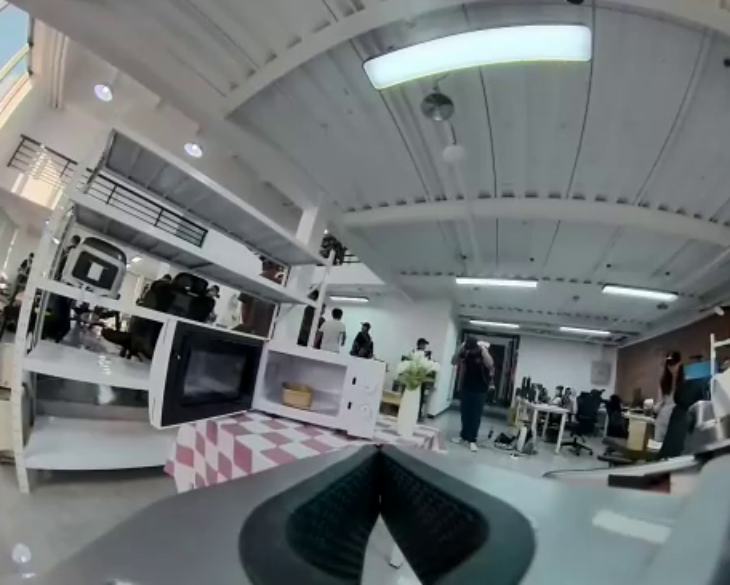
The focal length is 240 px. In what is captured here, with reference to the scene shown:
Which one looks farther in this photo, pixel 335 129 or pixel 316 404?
pixel 335 129

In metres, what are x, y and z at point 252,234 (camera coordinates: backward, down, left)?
(-1.987, -0.505, 0.955)

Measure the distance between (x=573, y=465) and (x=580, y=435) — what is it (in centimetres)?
132.6

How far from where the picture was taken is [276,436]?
555 mm

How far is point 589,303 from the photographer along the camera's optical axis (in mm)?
3710

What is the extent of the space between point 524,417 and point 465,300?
2.73 metres

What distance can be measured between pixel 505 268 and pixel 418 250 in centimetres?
146.8

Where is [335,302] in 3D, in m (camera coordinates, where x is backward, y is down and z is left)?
(-5.514, 0.212, 0.678)

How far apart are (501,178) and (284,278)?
96.92 inches

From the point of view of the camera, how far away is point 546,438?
134.42 inches

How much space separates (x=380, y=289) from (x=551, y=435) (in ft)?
15.04

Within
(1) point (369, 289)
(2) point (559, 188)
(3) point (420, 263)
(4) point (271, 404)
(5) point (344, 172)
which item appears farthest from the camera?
(1) point (369, 289)

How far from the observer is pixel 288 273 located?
2607 millimetres

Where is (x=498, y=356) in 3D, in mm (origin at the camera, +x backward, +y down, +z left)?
(-4661, 1336, -2906)

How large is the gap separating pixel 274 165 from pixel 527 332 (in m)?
5.44

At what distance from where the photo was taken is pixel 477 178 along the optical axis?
220.5 centimetres

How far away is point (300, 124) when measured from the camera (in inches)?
81.21

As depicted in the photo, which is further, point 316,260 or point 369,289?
point 369,289

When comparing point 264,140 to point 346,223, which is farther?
point 346,223

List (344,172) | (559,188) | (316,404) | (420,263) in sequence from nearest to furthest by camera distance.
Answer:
(316,404)
(559,188)
(344,172)
(420,263)

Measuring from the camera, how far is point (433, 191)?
2.57 m

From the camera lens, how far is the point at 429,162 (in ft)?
7.20

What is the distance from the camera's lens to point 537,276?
3574 mm
